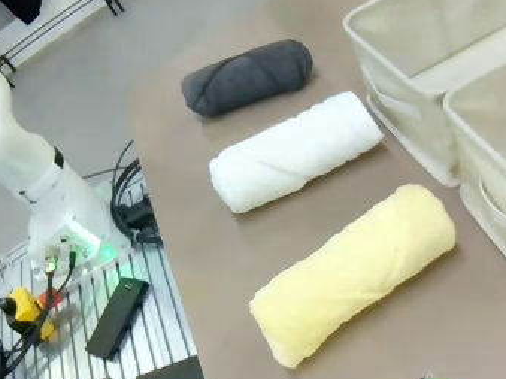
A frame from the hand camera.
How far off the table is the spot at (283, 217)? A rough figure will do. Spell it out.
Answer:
zero millimetres
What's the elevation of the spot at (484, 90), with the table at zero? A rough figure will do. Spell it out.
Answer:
one hundred twenty-five millimetres
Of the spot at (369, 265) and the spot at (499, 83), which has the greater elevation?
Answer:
the spot at (499, 83)
